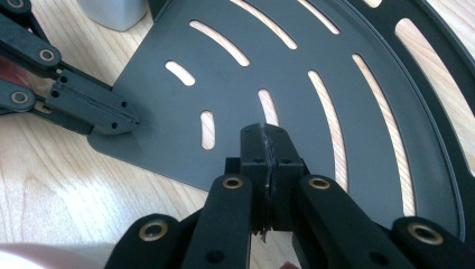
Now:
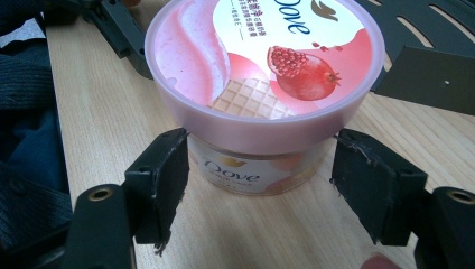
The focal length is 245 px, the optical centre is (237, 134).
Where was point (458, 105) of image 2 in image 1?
out of view
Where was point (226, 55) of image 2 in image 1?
out of view
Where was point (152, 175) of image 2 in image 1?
on the gripper
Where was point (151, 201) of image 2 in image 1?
on the gripper
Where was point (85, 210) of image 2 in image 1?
on the gripper
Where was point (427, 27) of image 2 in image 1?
[341, 114]
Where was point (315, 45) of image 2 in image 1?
out of view
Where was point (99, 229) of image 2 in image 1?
on the gripper
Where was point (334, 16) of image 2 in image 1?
out of view
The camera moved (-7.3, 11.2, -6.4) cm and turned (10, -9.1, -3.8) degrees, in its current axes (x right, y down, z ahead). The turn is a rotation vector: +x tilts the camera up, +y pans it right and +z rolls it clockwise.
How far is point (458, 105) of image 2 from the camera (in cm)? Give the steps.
Match in image 1: out of view, so can't triangulate
Depth by eye ≈ 15.8 cm
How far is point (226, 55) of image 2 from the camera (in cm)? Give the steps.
Match in image 1: out of view, so can't triangulate
Depth by eye ≈ 8.1 cm
